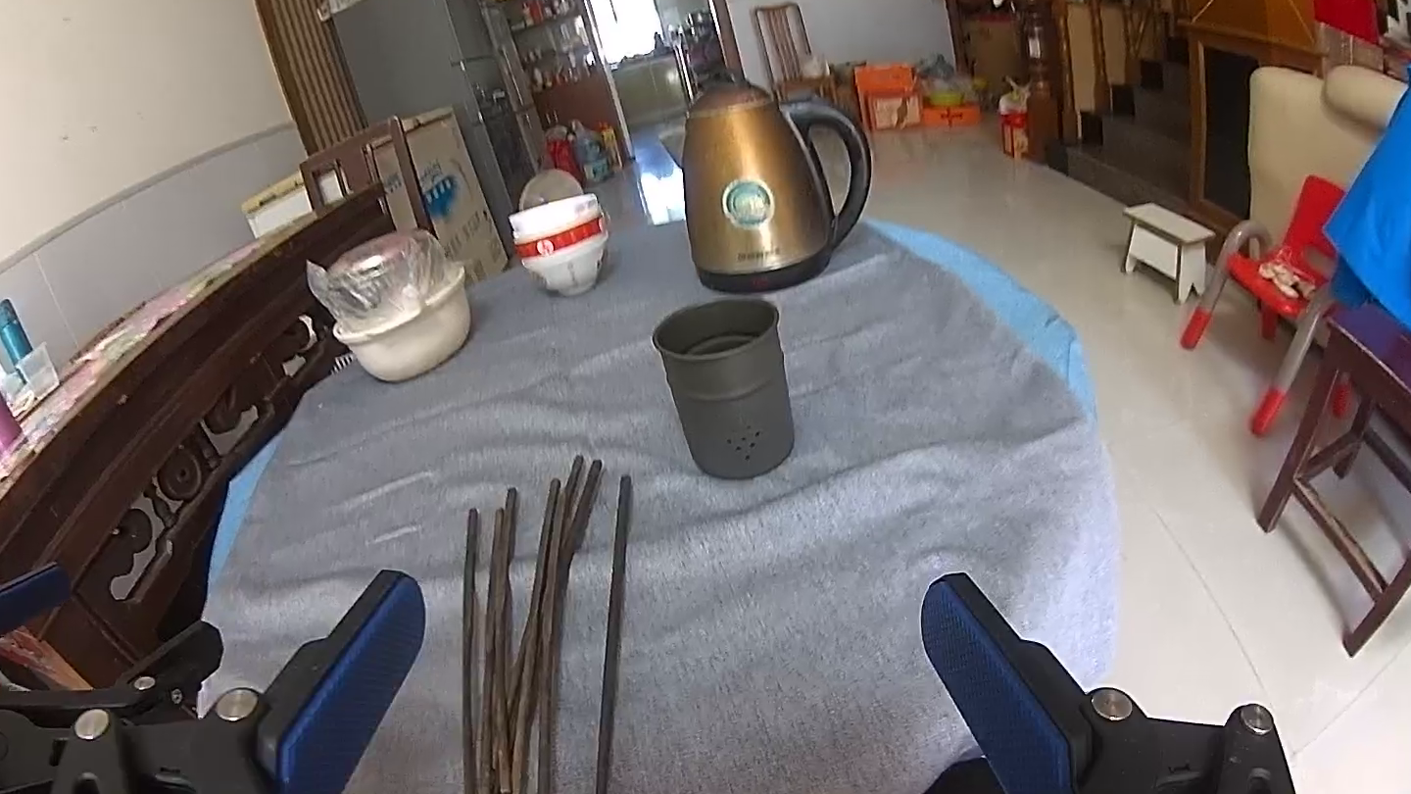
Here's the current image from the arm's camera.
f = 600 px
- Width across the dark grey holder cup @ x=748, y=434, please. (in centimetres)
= 7
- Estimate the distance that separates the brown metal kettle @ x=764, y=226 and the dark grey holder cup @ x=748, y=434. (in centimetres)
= 29
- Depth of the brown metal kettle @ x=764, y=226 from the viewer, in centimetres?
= 58
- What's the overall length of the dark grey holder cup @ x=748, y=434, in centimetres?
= 12
